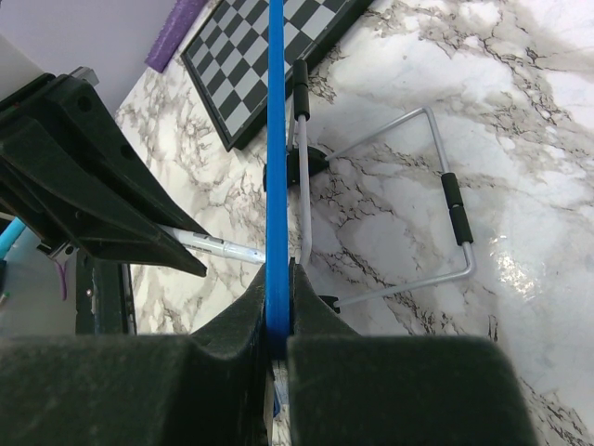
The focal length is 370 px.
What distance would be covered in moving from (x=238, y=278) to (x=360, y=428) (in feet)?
1.198

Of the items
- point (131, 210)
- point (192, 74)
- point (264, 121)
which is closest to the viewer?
point (131, 210)

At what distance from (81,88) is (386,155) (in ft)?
0.750

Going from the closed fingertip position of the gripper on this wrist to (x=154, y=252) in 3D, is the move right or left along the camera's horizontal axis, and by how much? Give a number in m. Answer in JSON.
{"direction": "left", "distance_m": 0.084}

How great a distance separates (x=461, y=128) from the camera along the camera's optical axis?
0.917 feet

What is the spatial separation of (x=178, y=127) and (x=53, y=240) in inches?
16.27

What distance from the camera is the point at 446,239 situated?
0.259 meters

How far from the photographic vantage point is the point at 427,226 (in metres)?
0.271

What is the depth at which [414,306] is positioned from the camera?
0.846 ft

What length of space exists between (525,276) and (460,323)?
49mm

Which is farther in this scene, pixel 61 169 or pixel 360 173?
pixel 360 173

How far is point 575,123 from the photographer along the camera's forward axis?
23.1 centimetres

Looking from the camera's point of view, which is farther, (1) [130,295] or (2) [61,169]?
(1) [130,295]

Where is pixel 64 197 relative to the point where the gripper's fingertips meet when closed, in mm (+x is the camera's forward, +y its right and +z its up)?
(36, -115, 34)

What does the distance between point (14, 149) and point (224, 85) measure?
0.367m

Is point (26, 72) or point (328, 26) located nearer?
point (26, 72)

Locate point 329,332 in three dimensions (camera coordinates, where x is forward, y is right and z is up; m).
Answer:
(0.081, 0.007, -0.024)

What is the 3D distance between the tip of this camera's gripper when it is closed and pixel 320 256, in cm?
17.6

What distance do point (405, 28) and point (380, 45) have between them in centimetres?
2.7

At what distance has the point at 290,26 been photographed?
1.446 feet

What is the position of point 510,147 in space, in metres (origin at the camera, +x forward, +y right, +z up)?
(0.251, 0.147, 0.054)

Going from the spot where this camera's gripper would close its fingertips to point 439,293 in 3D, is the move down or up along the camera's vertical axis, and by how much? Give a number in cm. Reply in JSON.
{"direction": "down", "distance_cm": 2.7}

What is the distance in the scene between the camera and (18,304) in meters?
0.824

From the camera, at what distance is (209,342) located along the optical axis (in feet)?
0.245

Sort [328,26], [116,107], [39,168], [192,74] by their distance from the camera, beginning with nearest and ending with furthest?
[39,168] → [328,26] → [192,74] → [116,107]

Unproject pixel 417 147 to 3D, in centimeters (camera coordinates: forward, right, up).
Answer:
(29.8, 9.7, 6.4)

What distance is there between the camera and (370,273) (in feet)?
0.945
